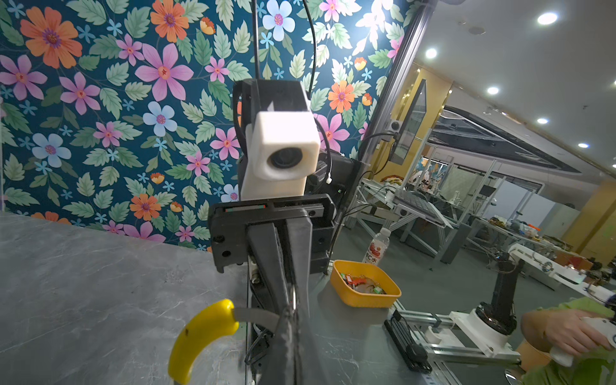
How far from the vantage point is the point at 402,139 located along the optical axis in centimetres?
63.3

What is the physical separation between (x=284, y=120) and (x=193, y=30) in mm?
647

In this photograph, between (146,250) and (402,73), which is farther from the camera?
(402,73)

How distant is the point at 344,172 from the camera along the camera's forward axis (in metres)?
0.441

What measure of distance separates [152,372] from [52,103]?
67.5 cm

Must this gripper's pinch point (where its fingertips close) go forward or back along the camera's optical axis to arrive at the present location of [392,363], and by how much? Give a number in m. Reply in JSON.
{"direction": "back", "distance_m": 0.029}

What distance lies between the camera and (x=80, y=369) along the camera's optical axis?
348mm

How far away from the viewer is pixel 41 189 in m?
0.624

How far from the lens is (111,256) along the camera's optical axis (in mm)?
563

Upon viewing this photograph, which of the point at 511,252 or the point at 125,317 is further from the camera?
the point at 511,252

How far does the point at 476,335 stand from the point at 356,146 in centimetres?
73.3

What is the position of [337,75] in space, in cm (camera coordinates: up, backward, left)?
(34.5, -66.8, -12.9)

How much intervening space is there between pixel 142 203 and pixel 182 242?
0.571 feet

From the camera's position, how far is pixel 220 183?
718mm

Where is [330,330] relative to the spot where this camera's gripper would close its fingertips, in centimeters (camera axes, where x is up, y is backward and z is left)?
(-29.9, -49.8, -9.6)

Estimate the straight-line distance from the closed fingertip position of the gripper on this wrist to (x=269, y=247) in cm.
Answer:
6.2

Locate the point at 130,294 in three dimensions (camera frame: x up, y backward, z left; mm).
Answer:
(-213, -490, 376)

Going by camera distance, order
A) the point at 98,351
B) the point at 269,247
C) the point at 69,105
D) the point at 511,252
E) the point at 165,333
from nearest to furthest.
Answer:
the point at 269,247
the point at 98,351
the point at 165,333
the point at 69,105
the point at 511,252

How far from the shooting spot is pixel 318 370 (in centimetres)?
6.6

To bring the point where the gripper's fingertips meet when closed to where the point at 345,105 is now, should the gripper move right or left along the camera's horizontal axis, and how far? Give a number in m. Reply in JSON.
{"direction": "right", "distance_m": 0.164}

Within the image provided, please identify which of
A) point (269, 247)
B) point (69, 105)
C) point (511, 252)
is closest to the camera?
point (269, 247)

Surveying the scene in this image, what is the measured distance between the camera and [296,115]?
0.363ft

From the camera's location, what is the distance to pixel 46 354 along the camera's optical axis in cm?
34.9

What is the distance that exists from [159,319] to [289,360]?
0.532m

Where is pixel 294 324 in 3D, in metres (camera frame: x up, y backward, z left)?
(-0.046, -0.082, 0.001)

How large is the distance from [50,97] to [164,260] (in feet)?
1.630

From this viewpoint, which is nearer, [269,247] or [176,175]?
[269,247]
